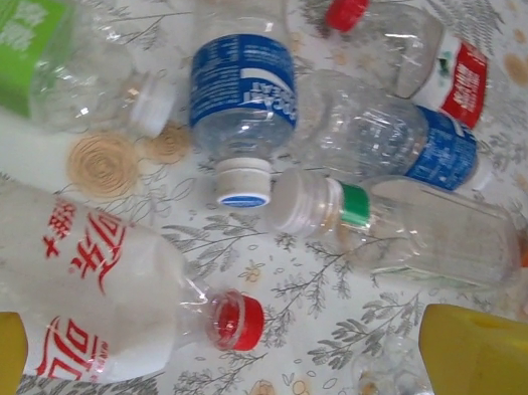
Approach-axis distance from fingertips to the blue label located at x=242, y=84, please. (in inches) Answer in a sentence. The remaining forward travel before the fingers are even with the blue label located at x=242, y=84 is 5.4 inches.
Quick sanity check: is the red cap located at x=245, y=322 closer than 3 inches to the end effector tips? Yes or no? No.
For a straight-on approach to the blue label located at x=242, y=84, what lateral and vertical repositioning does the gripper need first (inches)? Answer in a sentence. Centering the claw on the blue label located at x=242, y=84 means moving it 0.5 inches to the right and 1.2 inches up.
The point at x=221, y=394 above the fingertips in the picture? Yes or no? No.
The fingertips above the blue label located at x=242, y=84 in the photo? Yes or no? No.
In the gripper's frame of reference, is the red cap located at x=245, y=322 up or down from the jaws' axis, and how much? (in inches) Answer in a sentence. The up/down offset of the red cap located at x=245, y=322 from the tool axis, in the tool frame, is 3.1 inches down.
